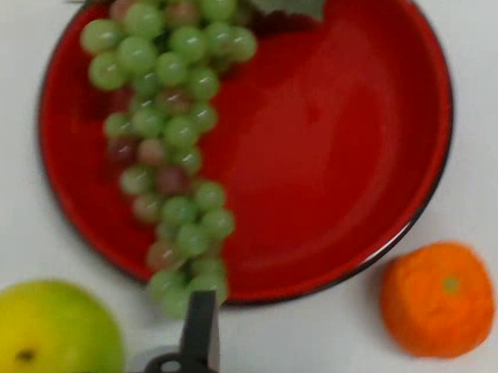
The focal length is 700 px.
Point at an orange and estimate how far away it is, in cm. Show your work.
Location: (438, 299)
Endpoints: (379, 300), (495, 300)
Span in pixels = 495 − 379 = 116 px
Actual span ≈ 5.7 cm
Depth = focal length × actual span / span in pixels = 700 × 5.7 / 116 = 34.4 cm
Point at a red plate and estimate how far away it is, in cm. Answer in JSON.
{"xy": [349, 145], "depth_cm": 41.8}
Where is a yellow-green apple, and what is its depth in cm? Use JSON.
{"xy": [37, 349], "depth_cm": 34.0}
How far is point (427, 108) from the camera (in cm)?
39.5
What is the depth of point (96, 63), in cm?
37.3
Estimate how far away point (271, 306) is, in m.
0.40
